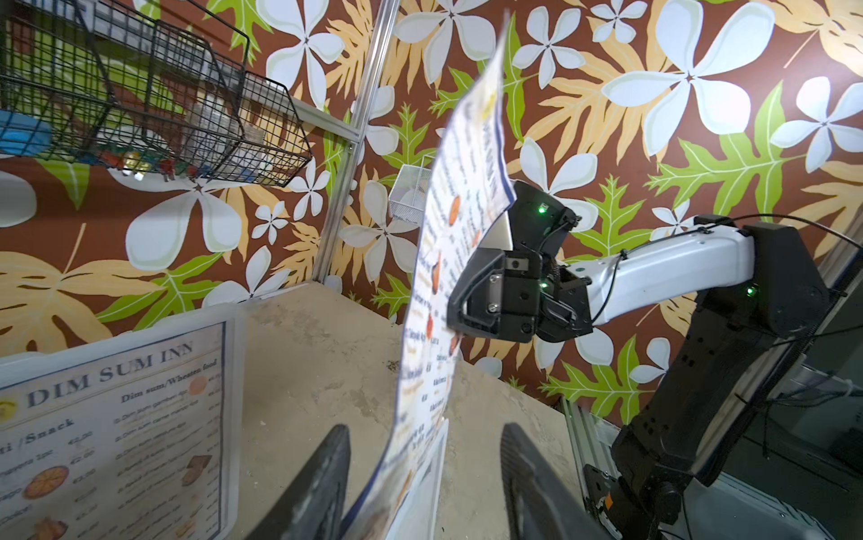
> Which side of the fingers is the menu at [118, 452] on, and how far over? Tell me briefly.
Around 20.0 cm left.
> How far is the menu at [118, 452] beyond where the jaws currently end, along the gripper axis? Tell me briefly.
Looks like 6.0 cm.
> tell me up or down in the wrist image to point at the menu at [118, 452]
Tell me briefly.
Down, in the image.
